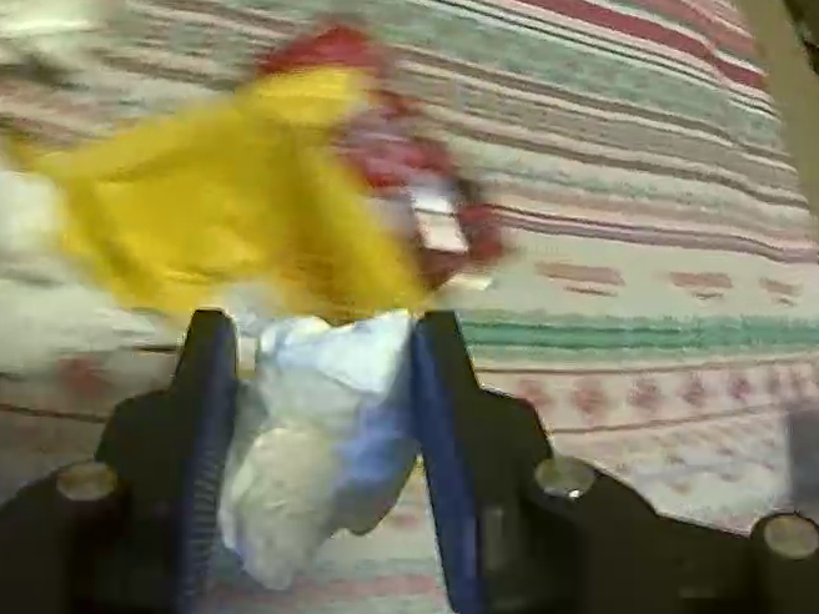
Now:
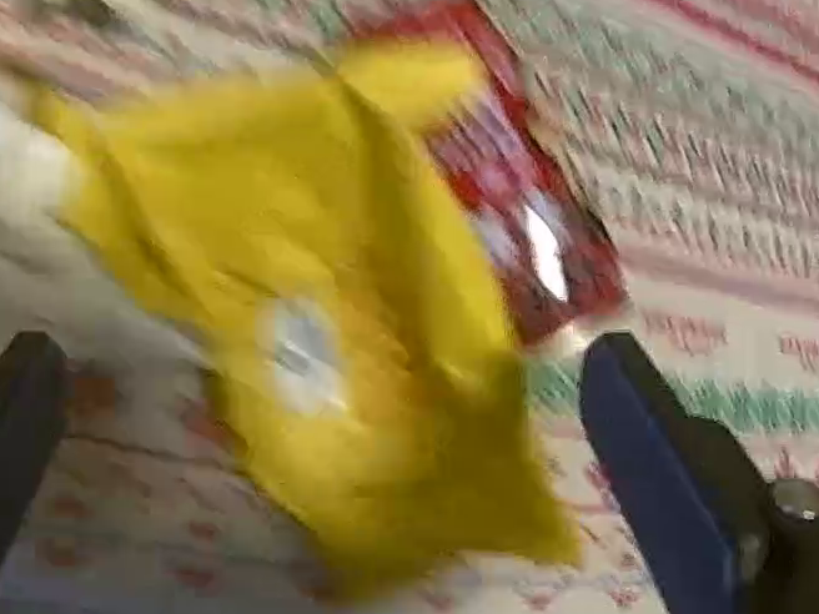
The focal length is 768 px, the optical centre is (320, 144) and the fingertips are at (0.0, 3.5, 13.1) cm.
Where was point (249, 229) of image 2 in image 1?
[193, 230]
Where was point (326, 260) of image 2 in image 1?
[260, 246]
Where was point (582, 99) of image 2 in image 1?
[466, 92]
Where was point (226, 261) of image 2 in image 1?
[178, 258]
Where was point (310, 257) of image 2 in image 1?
[246, 246]
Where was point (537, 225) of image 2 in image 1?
[433, 200]
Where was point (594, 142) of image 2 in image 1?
[480, 126]
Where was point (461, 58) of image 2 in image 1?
[354, 72]
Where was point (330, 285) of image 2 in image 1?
[265, 265]
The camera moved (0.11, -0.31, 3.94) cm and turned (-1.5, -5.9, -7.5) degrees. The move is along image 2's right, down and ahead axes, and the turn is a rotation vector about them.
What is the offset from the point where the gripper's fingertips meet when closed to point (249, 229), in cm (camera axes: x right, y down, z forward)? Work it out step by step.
Same point in image 1: (193, 230)
Lens distortion: small
Corrected for the turn = (193, 230) rotated by (1.5, 5.9, 7.5) degrees = (265, 197)
Disparity in y = 197 - 229 = -32 px
Pixels from centre = 197 - 144 = 53 px
Depth = (focal length · move down - pixels from centre · move ahead) / disparity = (768 · (-0.31) - 53 · 3.94) / (-32) = (-238.08 - 208.82) / (-32) = -446.9 / (-32) = 14.0 cm
Right of the camera = (x - centre x) · depth / focal length = (249 - 320) · 14.0 / 768 = -1.3 cm
Down from the camera = (y - centre y) · depth / focal length = (229 - 144) · 14.0 / 768 = 1.5 cm
Offset = (right, down, depth) - fingertips = (-1.3, 1.5, 14.0) - (0.0, 3.5, 13.1) = (-1.3, -2.0, 0.9) cm
If I closed now, would that point be between the fingertips? maybe
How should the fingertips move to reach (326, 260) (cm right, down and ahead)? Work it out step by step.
Same point in image 1: (260, 246)
Lens distortion: small
Corrected for the turn = (260, 246) rotated by (1.5, 5.9, 7.5) degrees = (328, 222)
Disparity in y = 222 - 260 = -38 px
Pixels from centre = 222 - 144 = 78 px
Depth = (focal length · move down - pixels from centre · move ahead) / disparity = (768 · (-0.31) - 78 · 3.94) / (-38) = (-238.08 - 307.32) / (-38) = -545.4 / (-38) = 14.4 cm
Right of the camera = (x - centre x) · depth / focal length = (326 - 320) · 14.4 / 768 = 0.1 cm
Down from the camera = (y - centre y) · depth / focal length = (260 - 144) · 14.4 / 768 = 2.2 cm
Offset = (right, down, depth) - fingertips = (0.1, 2.2, 14.4) - (0.0, 3.5, 13.1) = (0.1, -1.3, 1.3) cm
If I closed now, would that point be between the fingertips? no
